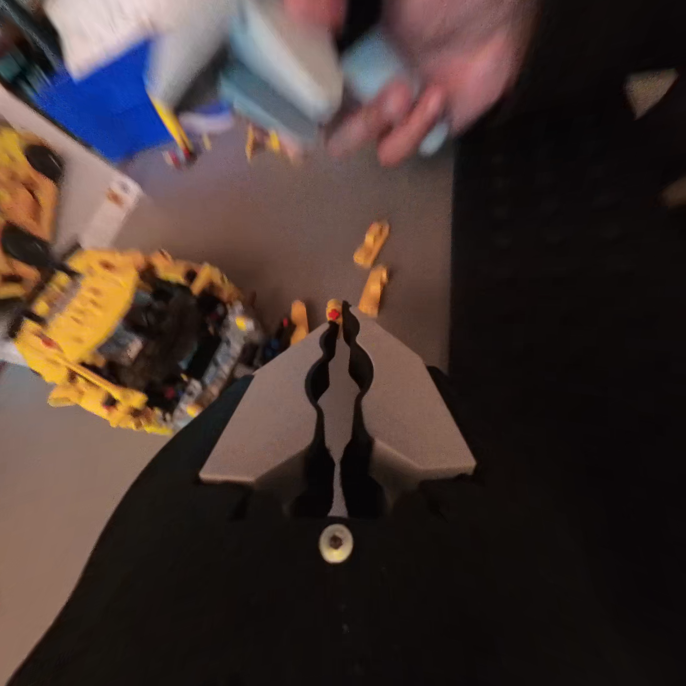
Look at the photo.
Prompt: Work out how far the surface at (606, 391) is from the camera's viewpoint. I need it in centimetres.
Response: 11.7 centimetres

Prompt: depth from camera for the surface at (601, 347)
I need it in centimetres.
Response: 12.4 centimetres

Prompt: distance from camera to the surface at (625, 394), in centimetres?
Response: 11.4 centimetres

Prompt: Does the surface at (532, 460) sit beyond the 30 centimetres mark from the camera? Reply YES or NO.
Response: NO

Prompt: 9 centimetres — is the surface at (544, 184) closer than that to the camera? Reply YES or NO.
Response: NO

